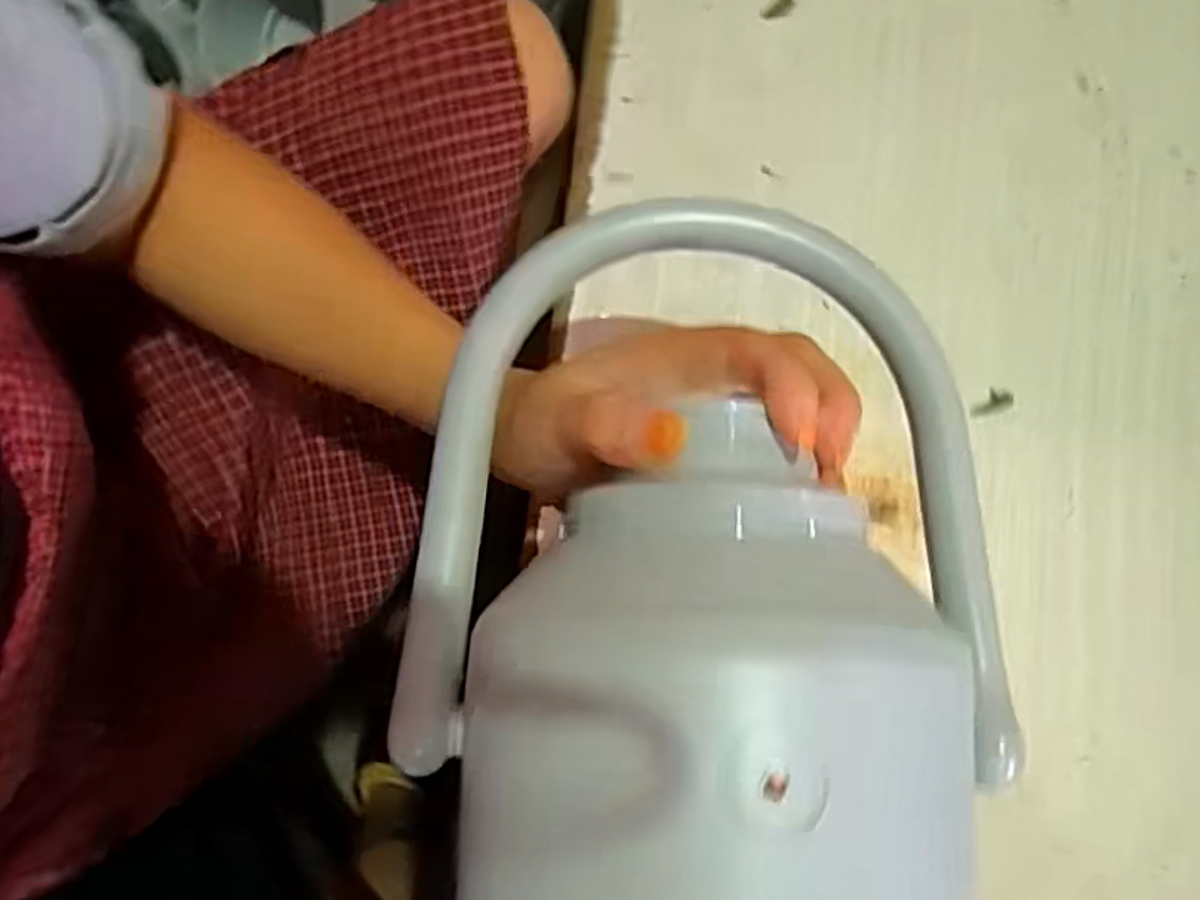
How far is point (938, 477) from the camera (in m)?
0.310
